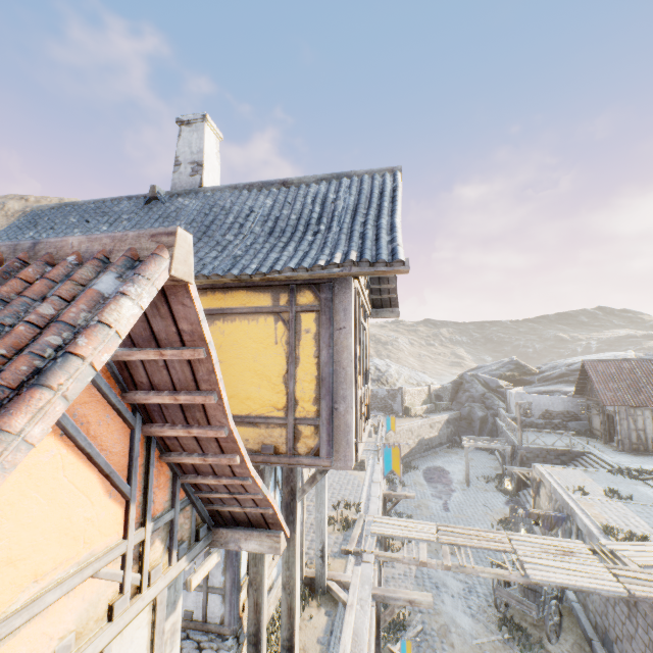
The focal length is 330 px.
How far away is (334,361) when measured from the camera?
17.2ft

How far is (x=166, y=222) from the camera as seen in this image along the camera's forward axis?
24.2ft

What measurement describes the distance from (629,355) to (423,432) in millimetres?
27518

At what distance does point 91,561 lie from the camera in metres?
2.51

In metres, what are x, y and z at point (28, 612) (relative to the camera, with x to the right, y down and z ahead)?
(-1.88, 1.80, 2.05)

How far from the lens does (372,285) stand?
359 inches

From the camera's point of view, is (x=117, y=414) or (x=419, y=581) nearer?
(x=117, y=414)

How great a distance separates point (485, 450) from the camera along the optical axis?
34188 mm

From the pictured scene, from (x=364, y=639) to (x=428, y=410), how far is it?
34016 millimetres

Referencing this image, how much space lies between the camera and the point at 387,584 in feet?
43.6

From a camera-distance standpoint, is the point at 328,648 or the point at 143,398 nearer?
the point at 143,398

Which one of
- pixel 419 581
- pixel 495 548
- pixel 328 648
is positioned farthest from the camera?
pixel 419 581

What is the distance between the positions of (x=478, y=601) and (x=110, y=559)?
14845 millimetres

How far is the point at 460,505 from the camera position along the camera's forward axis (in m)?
20.8

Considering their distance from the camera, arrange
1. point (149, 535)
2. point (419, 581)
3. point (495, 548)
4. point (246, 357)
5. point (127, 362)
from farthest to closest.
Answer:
point (419, 581) → point (495, 548) → point (246, 357) → point (149, 535) → point (127, 362)

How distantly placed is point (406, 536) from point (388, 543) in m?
7.32

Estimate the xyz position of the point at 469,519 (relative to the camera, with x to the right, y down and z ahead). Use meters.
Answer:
(8.28, 11.17, 18.86)

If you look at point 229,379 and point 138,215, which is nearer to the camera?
point 229,379

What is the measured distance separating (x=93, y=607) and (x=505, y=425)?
3330cm

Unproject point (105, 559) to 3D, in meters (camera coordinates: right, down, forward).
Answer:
(-1.77, 1.87, 2.62)

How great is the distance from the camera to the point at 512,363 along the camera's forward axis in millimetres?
44344

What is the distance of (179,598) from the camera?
152 inches

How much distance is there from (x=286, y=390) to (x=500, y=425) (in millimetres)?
32211
